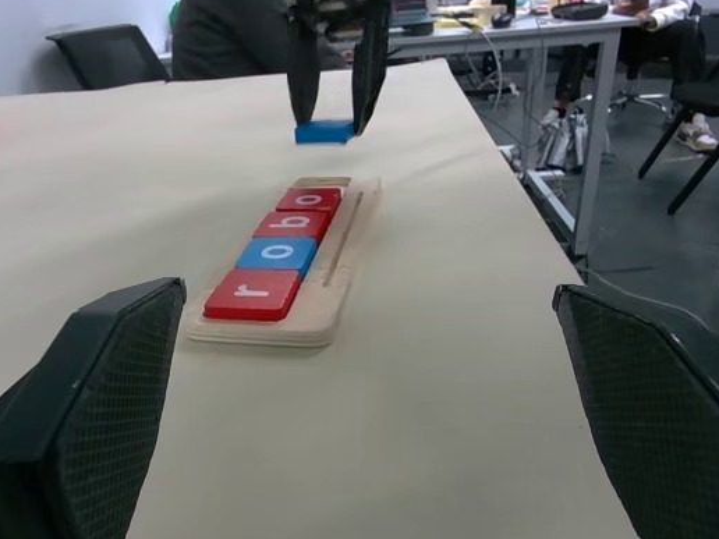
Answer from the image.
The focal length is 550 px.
> Report the depth difference of the spot at pixel (468, 130) with respect to the spot at pixel (488, 254). Give it in centimetres. Return JSON.
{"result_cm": 19.3}
> Report the depth difference of the spot at pixel (452, 145) with respect to the spot at pixel (255, 332). Give it in centimetres. Return JSON.
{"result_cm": 20.7}
> Report the depth difference of the spot at pixel (190, 14) with respect to the spot at pixel (322, 346). Give it in centimetres. Return JSON.
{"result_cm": 83.8}
> the spot at pixel (418, 319) further than 9 centimetres from cam
Return JSON.
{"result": true}
> Please give distance of the spot at pixel (190, 14) from the spot at pixel (255, 332). Give it in centimetres. Return JSON.
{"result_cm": 102.7}
